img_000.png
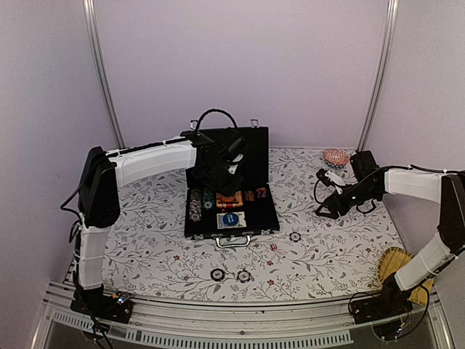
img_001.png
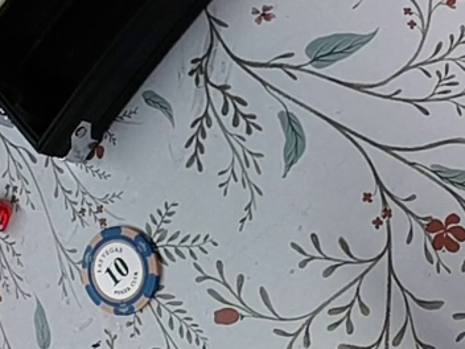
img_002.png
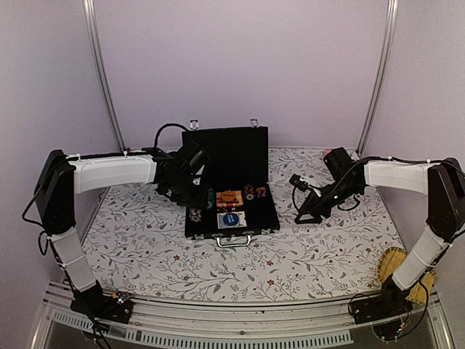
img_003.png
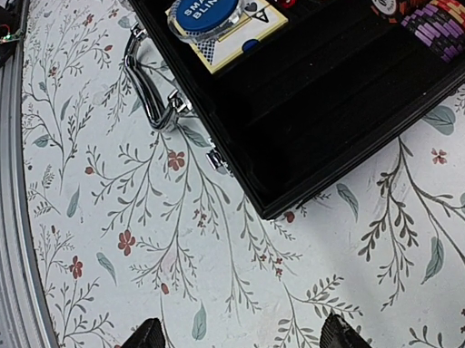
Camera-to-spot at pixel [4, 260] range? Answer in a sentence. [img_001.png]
It's about 21.9 centimeters away.
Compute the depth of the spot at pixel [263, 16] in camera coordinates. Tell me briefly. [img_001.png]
19.8 centimeters from the camera.
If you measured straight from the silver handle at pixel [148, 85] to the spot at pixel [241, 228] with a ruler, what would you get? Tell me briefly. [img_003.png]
Around 14.1 centimeters.
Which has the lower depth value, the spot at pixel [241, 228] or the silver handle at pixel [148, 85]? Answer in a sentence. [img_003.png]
The closer one is the spot at pixel [241, 228].
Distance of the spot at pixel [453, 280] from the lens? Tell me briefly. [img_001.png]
Around 15.6 centimeters.
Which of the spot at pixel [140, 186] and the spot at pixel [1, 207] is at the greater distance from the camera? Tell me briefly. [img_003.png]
Farther: the spot at pixel [1, 207]
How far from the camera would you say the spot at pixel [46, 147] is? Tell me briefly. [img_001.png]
18.3 centimeters, roughly.
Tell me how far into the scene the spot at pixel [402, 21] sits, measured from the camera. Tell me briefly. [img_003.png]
Roughly 15.2 centimeters.
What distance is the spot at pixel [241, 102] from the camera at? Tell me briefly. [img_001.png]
19.4 centimeters.
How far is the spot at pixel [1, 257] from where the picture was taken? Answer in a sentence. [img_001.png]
The camera is 22.0 centimeters from the spot at pixel [1, 257].
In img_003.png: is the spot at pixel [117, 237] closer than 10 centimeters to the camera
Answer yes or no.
no
